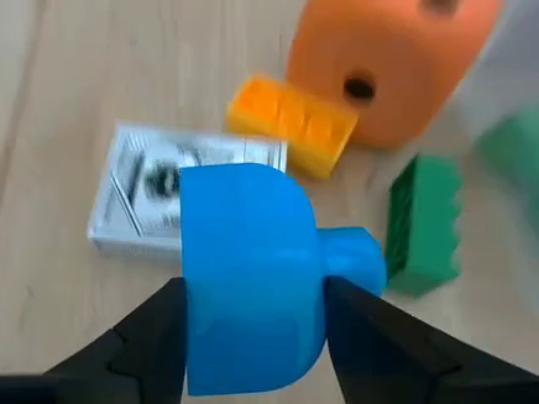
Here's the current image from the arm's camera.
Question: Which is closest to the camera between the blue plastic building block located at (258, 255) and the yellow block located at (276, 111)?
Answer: blue plastic building block

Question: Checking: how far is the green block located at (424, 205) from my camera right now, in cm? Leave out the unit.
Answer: 18

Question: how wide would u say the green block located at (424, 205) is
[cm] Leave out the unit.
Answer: 3

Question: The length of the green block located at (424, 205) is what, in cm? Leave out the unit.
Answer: 7

